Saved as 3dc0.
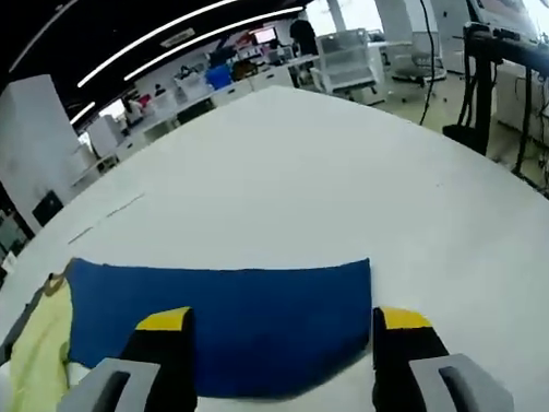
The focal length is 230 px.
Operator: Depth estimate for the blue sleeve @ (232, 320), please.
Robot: Maybe 5.4 inches.
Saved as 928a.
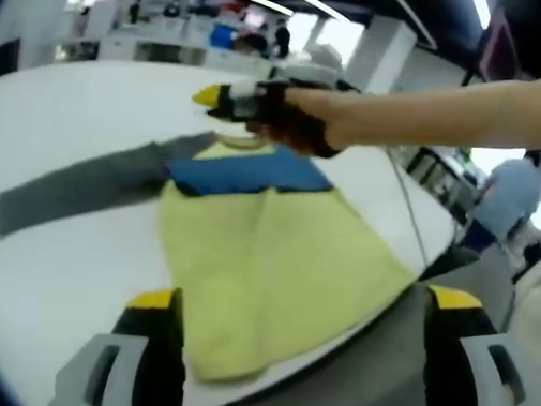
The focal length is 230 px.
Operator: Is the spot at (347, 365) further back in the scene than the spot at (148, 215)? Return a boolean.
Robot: False
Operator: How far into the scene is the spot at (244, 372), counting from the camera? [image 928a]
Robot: Depth: 6.3 inches.
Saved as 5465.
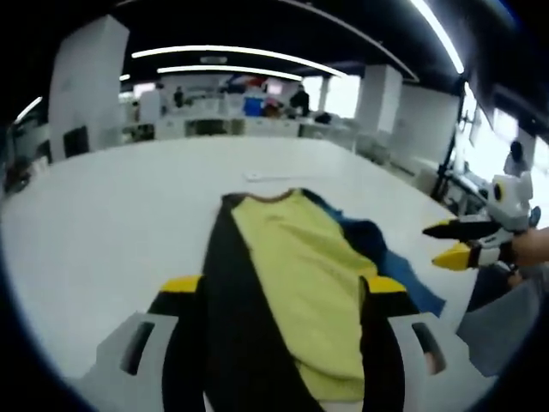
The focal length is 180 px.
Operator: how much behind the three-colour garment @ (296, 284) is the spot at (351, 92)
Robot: Looks like 190.9 inches.
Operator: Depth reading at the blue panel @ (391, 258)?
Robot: Close to 10.0 inches.
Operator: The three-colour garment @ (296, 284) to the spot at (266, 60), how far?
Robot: It's about 269.3 inches.
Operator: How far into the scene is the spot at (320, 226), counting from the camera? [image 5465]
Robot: The camera is 13.5 inches from the spot at (320, 226).
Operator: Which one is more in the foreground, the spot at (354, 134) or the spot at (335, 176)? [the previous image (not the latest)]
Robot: The spot at (354, 134) sits closer.
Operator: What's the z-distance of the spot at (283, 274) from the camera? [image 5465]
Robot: 9.1 inches, roughly.
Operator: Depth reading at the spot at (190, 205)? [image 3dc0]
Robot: Close to 11.5 inches.
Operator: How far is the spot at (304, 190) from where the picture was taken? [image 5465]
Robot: Looks like 16.6 inches.
